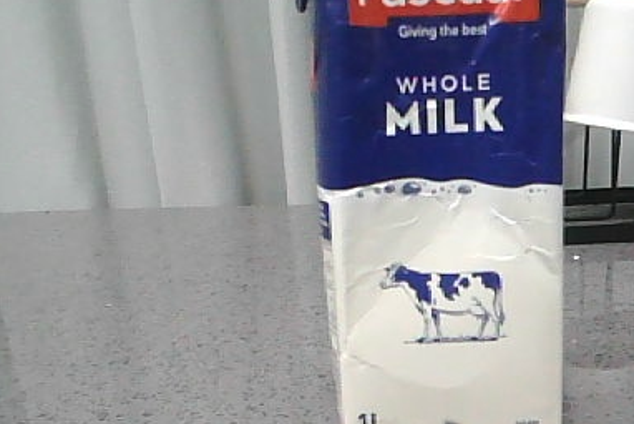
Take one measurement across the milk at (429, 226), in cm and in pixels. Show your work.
Actual span ≈ 7.4 cm
Edges: (322, 226), (561, 226)
Span in pixels = 561 - 322 = 239 px
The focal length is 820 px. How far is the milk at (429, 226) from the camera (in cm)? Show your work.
Distance = focal length * actual span / span in pixels = 820 * 7.4 / 239 = 25.4 cm
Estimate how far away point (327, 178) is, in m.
0.25
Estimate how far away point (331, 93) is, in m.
0.24
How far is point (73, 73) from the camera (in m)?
0.72
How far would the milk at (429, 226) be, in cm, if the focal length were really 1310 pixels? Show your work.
Distance = focal length * actual span / span in pixels = 1310 * 7.4 / 239 = 40.6 cm
